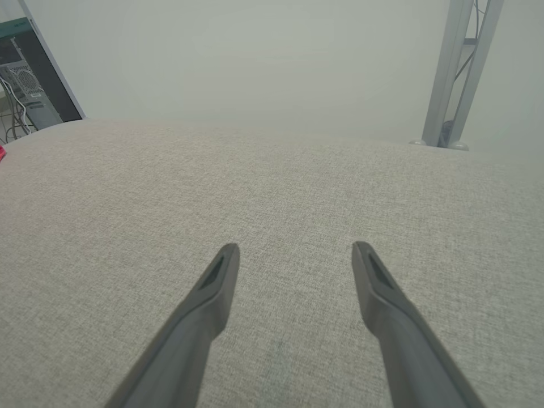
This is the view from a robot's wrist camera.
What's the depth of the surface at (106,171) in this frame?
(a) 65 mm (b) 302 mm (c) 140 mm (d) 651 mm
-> b
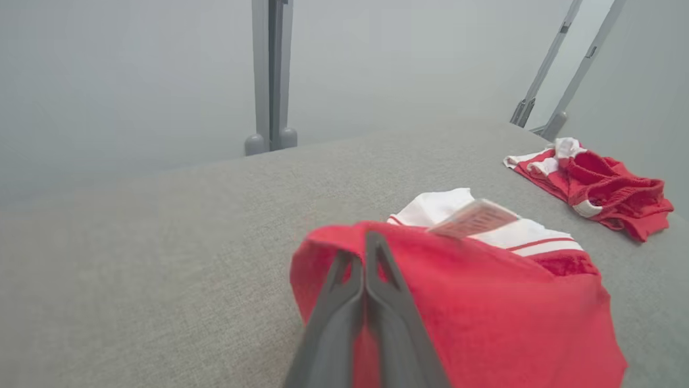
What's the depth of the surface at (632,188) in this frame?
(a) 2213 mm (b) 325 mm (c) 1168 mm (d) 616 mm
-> b
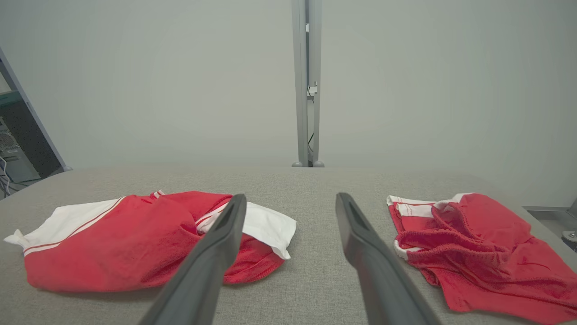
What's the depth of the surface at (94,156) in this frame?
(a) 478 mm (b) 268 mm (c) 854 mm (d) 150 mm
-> c
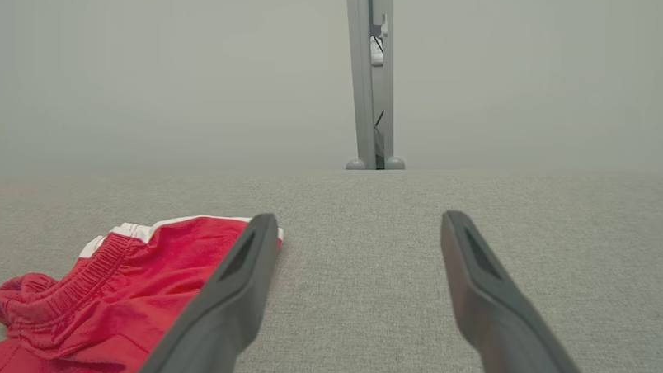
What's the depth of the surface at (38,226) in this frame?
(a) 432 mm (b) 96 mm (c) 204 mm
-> a
